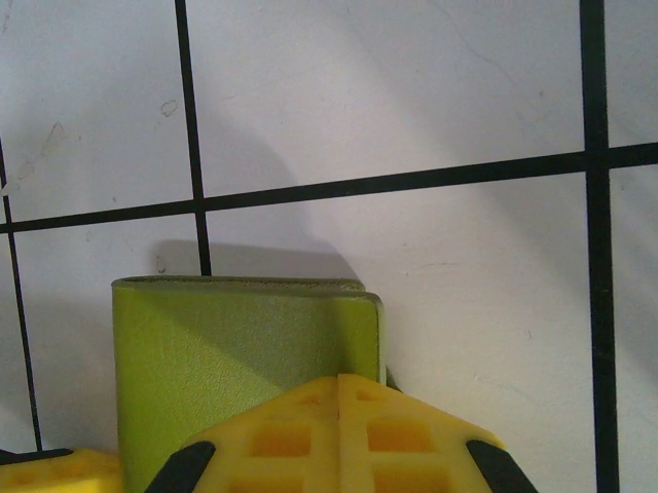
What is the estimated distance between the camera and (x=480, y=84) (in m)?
0.09

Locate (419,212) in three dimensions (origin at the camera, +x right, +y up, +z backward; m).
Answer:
(0.021, 0.009, -0.093)

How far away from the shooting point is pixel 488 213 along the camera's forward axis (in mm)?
87

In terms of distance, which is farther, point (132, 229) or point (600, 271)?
point (132, 229)

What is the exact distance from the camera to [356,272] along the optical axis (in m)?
0.10

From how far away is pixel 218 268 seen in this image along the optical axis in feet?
0.39

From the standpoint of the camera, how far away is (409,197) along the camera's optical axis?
0.308 feet

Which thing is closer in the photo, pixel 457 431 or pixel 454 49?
pixel 457 431

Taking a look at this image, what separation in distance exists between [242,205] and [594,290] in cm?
8.6

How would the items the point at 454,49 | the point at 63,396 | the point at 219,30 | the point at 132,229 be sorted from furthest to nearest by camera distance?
the point at 63,396, the point at 132,229, the point at 219,30, the point at 454,49

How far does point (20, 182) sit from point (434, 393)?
16.9cm

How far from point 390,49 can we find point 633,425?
0.09 metres

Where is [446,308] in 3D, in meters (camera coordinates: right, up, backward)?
(0.027, -0.013, -0.093)

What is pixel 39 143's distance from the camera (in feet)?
0.49

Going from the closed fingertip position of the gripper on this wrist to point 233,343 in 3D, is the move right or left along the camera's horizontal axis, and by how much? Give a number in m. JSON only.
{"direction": "left", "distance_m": 0.025}

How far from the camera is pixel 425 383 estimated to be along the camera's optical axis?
0.10 metres

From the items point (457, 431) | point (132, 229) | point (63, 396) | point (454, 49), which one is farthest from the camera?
point (63, 396)

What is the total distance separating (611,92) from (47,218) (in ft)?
0.58

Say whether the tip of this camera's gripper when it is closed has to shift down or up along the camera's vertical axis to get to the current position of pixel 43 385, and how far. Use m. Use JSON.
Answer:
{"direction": "down", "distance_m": 0.020}

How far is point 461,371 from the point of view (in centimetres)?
9.3

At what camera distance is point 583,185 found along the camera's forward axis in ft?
0.26

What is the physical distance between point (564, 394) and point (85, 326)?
0.15 m

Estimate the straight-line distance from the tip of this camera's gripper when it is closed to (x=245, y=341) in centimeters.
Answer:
2.6

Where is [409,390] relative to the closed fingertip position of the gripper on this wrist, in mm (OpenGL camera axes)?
(18, 0, -5)

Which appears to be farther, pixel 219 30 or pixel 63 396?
pixel 63 396

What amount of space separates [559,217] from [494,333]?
0.03 meters

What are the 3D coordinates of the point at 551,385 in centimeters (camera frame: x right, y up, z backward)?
(4.7, -2.9, -8.5)
